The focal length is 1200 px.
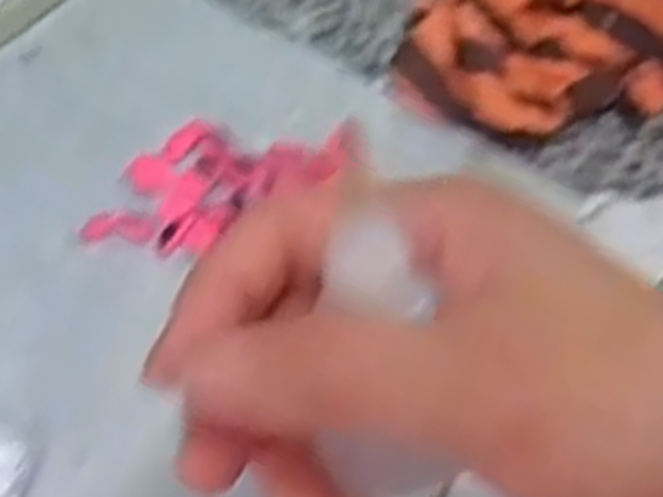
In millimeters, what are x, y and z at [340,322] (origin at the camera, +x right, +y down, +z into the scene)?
(2, 14, 222)

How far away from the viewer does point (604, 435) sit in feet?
0.71

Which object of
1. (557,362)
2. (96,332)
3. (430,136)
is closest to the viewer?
(557,362)

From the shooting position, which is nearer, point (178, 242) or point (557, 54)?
point (178, 242)

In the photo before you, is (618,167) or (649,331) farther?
(618,167)

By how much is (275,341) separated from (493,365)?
4.0cm

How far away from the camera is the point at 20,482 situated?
32.0 centimetres

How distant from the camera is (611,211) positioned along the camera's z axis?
0.38 metres

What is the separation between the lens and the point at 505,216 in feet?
0.78

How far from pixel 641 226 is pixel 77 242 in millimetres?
177

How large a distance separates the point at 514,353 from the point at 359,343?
0.03 m

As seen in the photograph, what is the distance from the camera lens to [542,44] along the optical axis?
416mm

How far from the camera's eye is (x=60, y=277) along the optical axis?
0.36 m

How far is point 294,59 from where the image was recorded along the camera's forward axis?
1.380 ft

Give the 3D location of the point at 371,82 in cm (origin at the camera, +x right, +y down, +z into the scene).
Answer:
(1.4, -5.8, 41.7)

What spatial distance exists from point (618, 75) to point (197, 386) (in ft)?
0.75

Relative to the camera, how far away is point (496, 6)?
42.0 cm

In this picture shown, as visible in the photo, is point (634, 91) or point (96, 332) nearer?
point (96, 332)

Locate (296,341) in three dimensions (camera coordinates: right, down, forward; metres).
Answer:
(-0.006, 0.017, 0.222)

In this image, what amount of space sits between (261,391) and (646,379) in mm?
68

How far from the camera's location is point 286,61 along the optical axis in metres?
0.42

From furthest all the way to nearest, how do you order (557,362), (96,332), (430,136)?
(430,136) → (96,332) → (557,362)

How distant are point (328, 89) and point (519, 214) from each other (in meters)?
0.19
